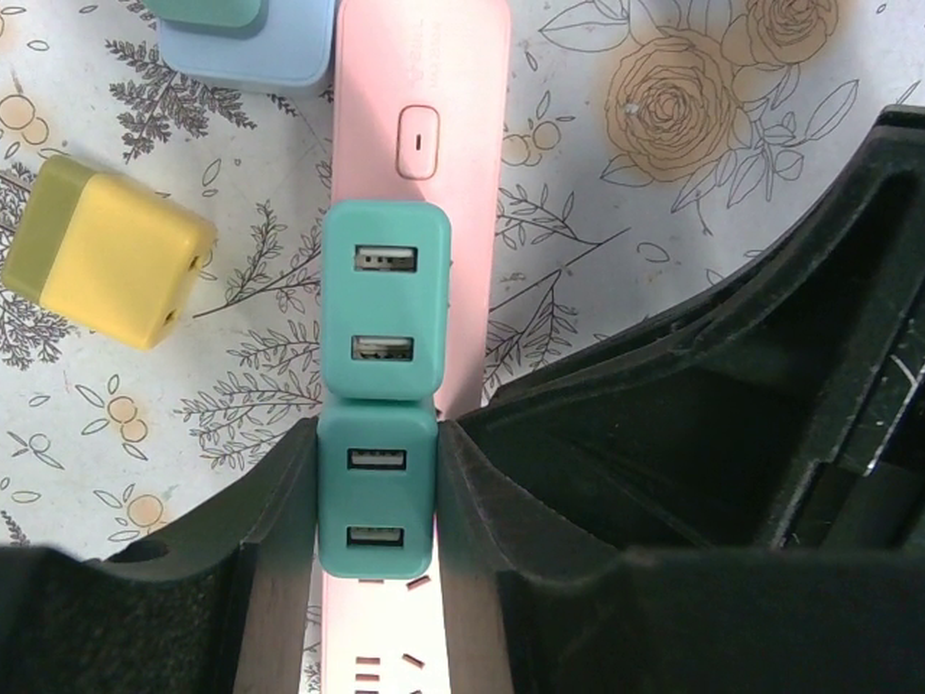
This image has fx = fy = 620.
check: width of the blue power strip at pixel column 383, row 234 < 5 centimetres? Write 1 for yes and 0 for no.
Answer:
1
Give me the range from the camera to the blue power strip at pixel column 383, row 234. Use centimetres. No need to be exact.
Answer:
Depth: 12 centimetres.
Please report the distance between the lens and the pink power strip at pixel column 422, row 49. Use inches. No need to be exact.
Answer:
It's 6 inches away.
